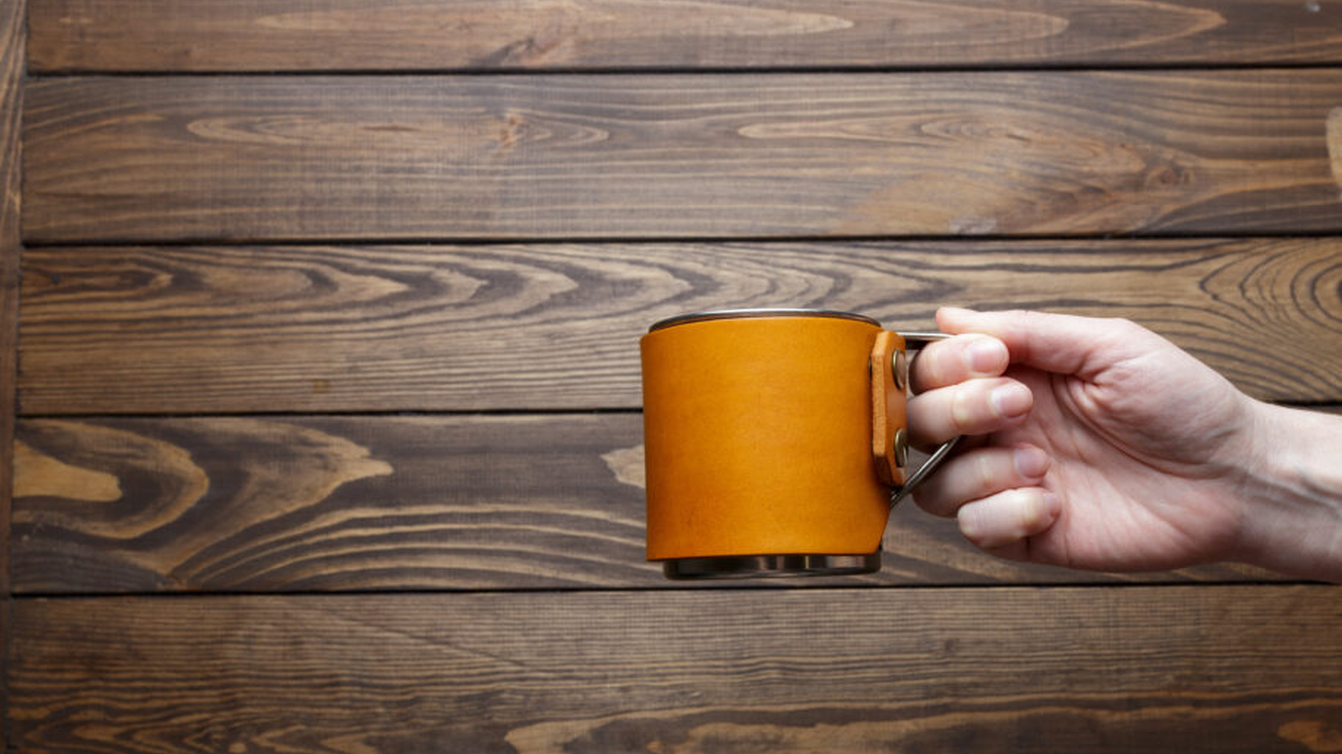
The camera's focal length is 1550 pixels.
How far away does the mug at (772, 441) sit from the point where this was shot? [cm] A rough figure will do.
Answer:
51 cm
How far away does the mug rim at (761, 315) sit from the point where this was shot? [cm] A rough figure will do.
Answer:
51 cm
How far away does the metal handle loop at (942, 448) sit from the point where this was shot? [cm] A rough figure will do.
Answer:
56 cm
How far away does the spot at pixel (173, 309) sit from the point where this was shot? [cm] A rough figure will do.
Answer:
75 cm
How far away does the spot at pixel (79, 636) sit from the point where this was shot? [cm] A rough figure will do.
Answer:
74 cm
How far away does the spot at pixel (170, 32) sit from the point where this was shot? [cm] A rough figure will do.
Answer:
76 cm
